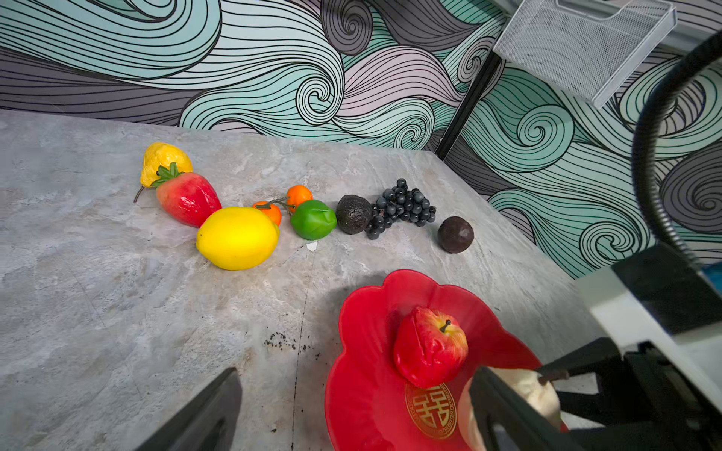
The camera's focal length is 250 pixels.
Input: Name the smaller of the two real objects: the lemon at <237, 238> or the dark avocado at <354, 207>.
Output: The dark avocado.
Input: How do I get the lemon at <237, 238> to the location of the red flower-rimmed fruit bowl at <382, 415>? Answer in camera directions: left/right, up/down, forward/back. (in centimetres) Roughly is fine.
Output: 15 cm to the right, 16 cm down and 3 cm back.
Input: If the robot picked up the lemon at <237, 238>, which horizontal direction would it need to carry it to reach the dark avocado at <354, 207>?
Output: Right.
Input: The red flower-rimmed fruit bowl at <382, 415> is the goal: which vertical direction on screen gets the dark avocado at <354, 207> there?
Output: Down.
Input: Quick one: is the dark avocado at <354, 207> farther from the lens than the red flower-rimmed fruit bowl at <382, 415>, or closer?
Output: Farther.
